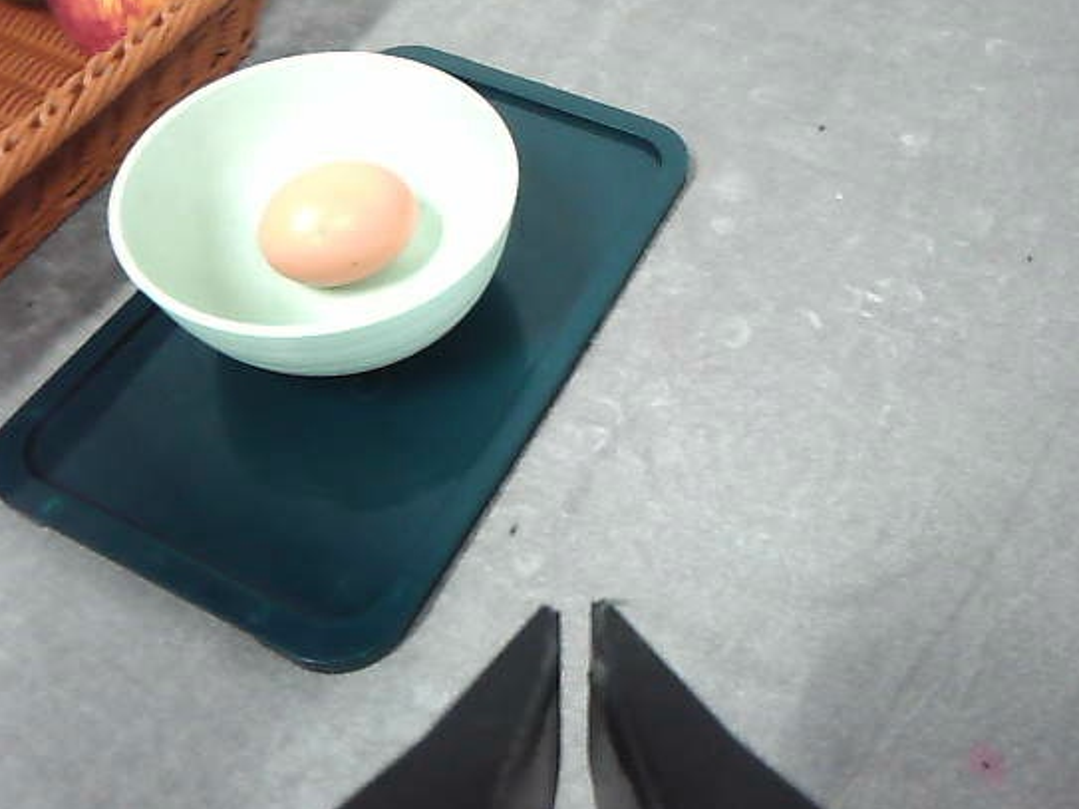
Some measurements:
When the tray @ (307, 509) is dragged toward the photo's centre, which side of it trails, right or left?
left

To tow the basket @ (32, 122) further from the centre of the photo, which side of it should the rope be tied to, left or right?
left

